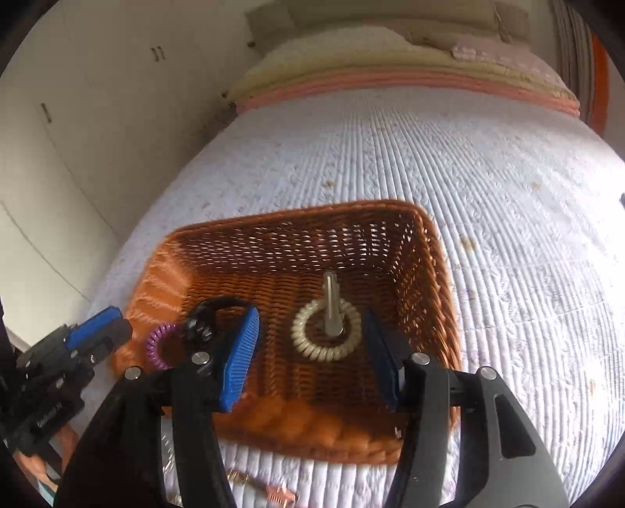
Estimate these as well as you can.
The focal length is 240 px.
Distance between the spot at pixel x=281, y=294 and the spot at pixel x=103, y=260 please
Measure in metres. Close to 1.131 m.
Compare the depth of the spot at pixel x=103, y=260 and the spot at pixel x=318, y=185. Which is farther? The spot at pixel x=103, y=260 is the farther one.
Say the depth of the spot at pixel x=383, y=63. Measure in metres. About 0.679 m.
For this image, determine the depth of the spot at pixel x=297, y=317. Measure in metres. Looks like 0.189 m.
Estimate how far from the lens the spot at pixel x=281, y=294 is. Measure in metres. It's about 0.226 m away.
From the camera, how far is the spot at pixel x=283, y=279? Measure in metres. The spot at pixel x=283, y=279 sits about 0.238 m away.
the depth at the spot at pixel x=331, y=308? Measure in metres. I'd say 0.184 m.
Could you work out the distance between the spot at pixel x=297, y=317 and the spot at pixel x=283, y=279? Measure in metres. That's roughly 0.058 m.
